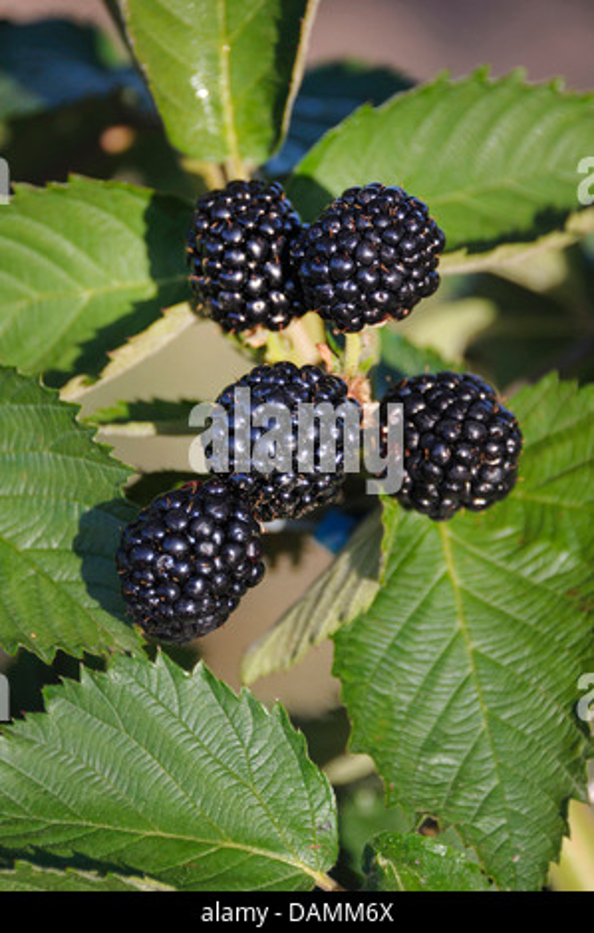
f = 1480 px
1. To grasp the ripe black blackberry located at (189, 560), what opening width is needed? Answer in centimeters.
roughly 1.9 centimeters
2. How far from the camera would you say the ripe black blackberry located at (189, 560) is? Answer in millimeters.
Its depth is about 210 millimeters.
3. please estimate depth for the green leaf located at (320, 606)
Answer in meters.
It's roughly 0.232 meters from the lens.
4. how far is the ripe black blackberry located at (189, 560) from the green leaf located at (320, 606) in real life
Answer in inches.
Looks like 1.2 inches.
